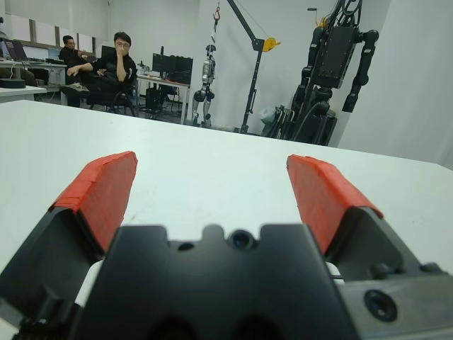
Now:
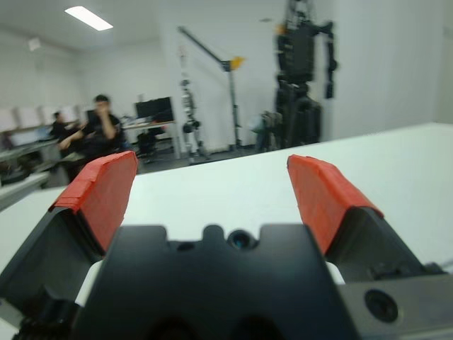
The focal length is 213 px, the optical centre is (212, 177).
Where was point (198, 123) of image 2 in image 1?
[212, 95]
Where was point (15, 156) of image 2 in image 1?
[19, 67]
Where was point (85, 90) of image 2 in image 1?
[108, 24]
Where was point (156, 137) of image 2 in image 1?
[166, 96]
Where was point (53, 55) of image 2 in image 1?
out of view
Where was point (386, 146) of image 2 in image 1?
[382, 166]
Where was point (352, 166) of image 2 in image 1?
[343, 171]
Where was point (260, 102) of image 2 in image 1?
[278, 93]
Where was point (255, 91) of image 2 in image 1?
[278, 80]
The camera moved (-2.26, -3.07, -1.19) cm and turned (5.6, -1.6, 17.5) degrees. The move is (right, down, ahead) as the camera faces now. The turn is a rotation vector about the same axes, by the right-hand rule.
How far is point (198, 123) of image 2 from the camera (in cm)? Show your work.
Same point in image 1: (212, 95)
Lens distortion: small
Corrected for the turn = (212, 95) rotated by (-5.6, 1.6, -17.5) degrees = (197, 121)
Disparity in y = 121 - 123 = -2 px, too small to triangulate
Depth by eye ≈ 349.5 cm
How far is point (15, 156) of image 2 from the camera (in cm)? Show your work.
Same point in image 1: (19, 67)
Lens distortion: too large to triangulate
Depth by eye ≈ 282.1 cm
